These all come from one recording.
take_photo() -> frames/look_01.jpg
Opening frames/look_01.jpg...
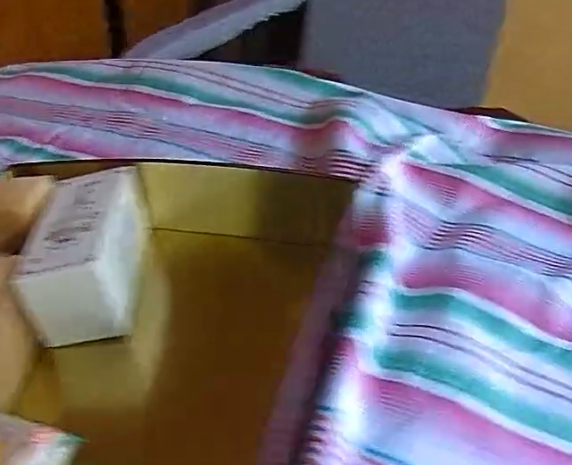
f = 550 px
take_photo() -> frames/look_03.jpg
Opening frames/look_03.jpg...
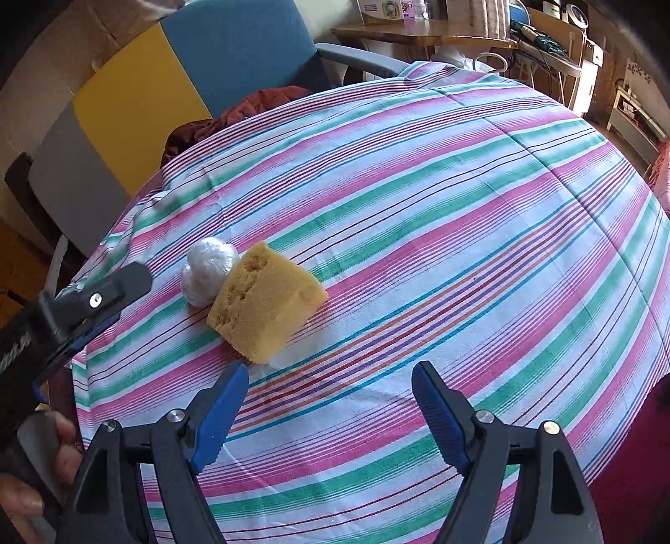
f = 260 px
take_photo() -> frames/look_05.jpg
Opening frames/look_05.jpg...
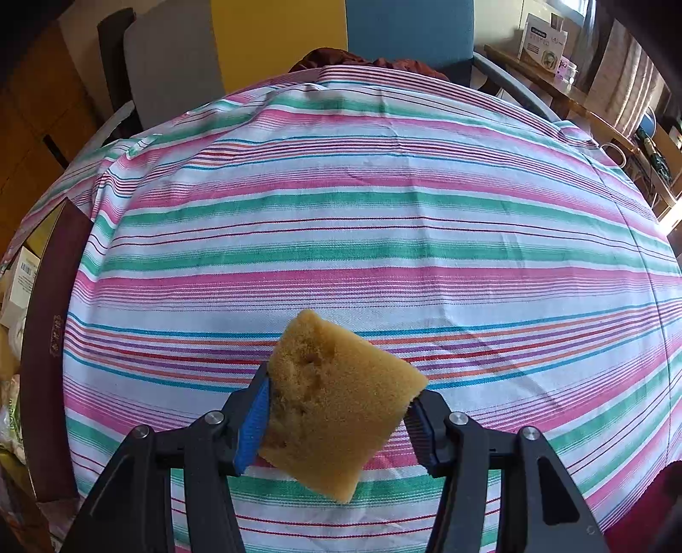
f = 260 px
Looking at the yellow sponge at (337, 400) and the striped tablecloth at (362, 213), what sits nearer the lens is the yellow sponge.
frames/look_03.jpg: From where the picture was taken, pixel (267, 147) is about 10.5 inches away.
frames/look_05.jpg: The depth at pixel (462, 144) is 7.9 inches.
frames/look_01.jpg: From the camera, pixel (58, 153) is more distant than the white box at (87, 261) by 8.8 inches.
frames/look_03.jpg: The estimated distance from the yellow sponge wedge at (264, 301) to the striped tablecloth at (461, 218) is 6.2 inches.
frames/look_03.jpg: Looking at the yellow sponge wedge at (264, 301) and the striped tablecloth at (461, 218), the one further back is the striped tablecloth.
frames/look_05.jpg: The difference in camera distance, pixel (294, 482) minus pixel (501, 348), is -0.9 inches.
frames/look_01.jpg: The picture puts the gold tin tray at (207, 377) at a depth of 10.4 inches.
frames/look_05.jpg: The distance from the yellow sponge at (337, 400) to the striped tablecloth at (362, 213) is 4.8 inches.
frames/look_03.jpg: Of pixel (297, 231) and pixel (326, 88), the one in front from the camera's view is pixel (297, 231).
